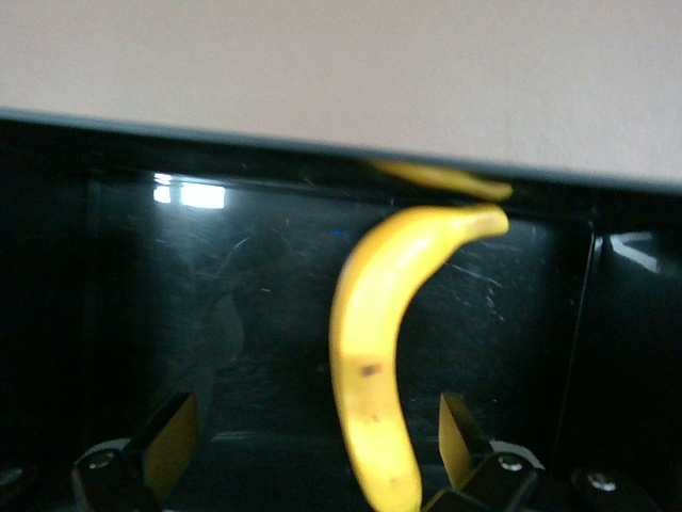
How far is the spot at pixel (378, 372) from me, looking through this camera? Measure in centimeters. About 21.1 cm
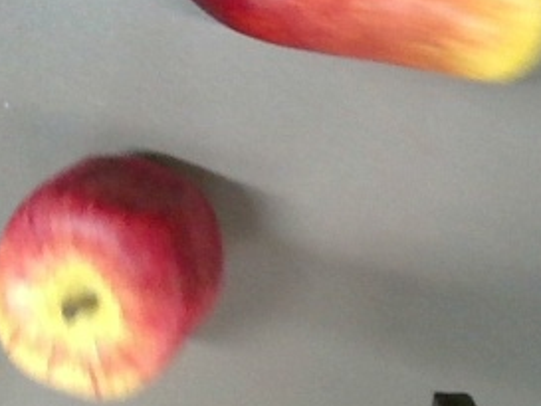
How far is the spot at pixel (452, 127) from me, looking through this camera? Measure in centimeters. About 25.0 cm
